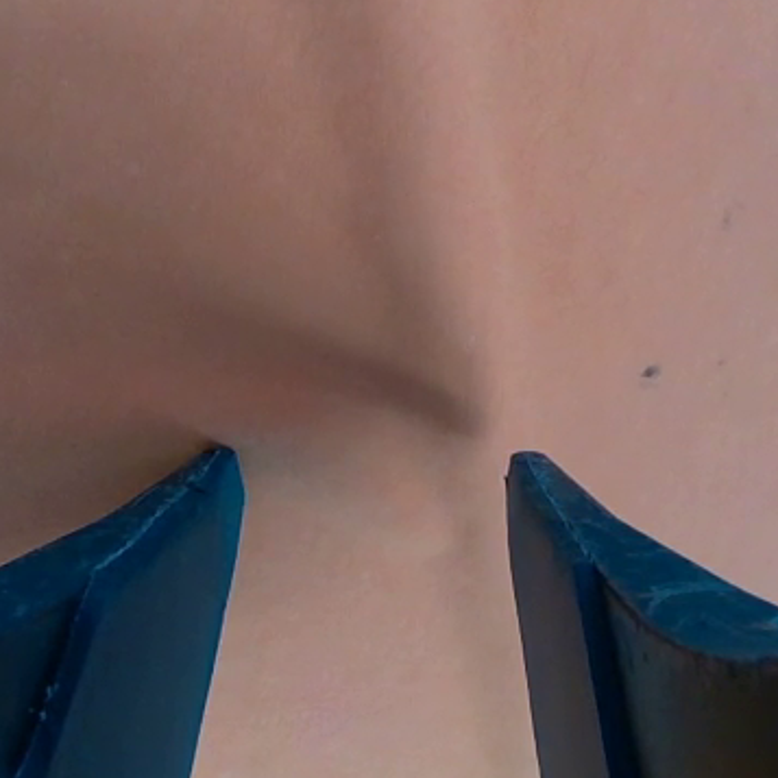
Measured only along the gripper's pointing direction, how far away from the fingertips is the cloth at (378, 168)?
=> 3.5 cm
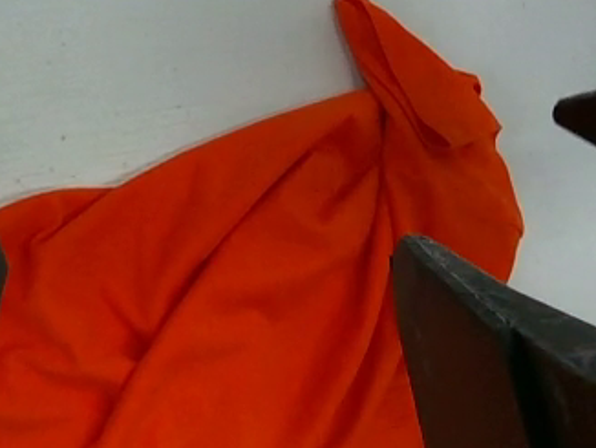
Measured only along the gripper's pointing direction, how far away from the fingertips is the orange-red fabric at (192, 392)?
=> 6.1 cm
